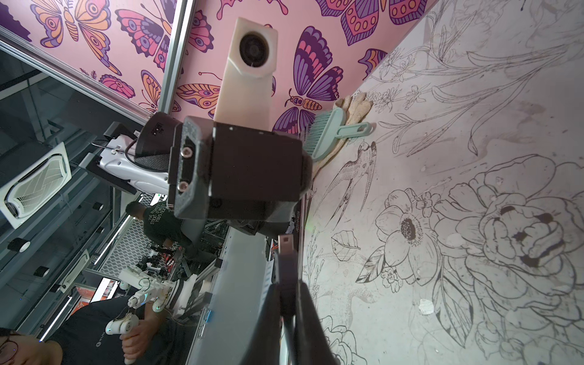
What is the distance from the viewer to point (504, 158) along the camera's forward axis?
0.167m

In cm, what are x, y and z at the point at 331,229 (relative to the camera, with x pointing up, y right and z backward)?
(-7.2, 6.9, -31.7)

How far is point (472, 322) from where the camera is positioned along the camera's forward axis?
0.143 meters

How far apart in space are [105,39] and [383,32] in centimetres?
67.4

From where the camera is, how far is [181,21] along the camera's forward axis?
450 mm

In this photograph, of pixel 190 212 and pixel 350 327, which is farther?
pixel 350 327

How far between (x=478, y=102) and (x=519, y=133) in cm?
5.4

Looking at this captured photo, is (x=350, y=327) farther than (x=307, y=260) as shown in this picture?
No

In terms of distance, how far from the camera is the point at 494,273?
14.4cm

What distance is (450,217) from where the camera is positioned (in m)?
0.183

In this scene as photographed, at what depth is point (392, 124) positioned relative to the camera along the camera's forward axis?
0.301m

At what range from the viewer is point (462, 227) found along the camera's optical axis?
17.2cm

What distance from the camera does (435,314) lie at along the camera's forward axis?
6.41 inches

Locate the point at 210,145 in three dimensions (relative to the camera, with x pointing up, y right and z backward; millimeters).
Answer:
(13, -31, -83)

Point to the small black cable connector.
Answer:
(285, 251)

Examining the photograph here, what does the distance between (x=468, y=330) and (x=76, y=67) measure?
93.2 centimetres

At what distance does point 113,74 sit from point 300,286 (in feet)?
2.522

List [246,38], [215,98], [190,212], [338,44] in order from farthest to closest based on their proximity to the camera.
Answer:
[215,98] → [338,44] → [246,38] → [190,212]
